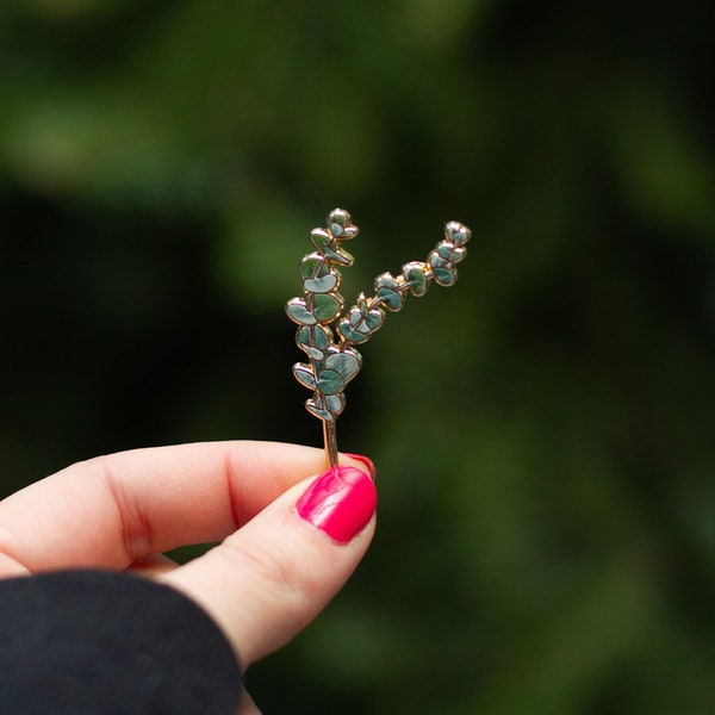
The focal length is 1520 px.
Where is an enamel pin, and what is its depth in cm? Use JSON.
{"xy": [360, 318], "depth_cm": 26.3}
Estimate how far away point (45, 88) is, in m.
0.304
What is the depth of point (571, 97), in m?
0.318
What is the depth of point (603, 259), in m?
0.327
